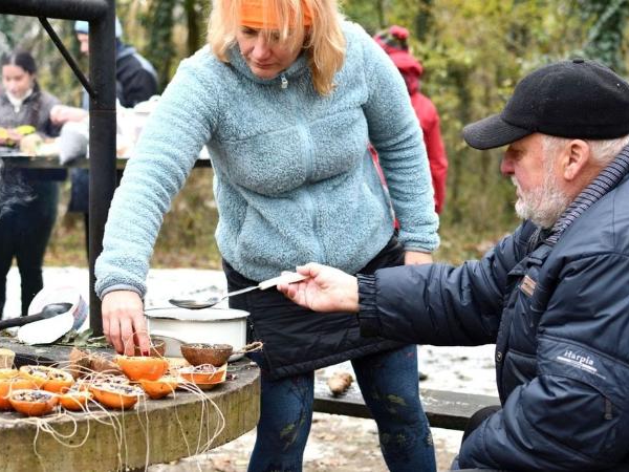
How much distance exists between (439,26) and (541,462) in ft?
43.7

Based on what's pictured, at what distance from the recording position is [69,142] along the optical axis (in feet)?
19.5

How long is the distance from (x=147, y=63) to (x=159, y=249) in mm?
6551

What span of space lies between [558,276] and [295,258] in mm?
1028

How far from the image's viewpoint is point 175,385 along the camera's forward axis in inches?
104

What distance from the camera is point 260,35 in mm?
2935

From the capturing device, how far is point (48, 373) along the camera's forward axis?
8.61ft

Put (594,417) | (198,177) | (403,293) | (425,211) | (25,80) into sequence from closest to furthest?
(594,417) → (403,293) → (425,211) → (25,80) → (198,177)

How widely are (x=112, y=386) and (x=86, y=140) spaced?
11.8ft

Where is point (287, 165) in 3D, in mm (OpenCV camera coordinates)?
(-74, -196, 3092)

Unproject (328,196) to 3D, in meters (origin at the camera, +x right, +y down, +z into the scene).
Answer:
(0.04, -0.11, 3.22)

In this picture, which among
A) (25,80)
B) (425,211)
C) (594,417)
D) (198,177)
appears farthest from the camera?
(198,177)

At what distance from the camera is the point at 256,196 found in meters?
3.17

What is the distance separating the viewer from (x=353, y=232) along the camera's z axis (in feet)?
10.7

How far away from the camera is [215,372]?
2.70 meters

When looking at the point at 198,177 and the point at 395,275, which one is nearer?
the point at 395,275

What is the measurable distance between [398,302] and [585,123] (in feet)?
2.54

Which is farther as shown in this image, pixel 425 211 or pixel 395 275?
pixel 425 211

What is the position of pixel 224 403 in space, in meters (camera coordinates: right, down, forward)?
(-0.22, 0.40, 2.67)

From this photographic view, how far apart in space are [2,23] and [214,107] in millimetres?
9216

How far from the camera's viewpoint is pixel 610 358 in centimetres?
220

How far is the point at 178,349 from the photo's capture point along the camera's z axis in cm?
300
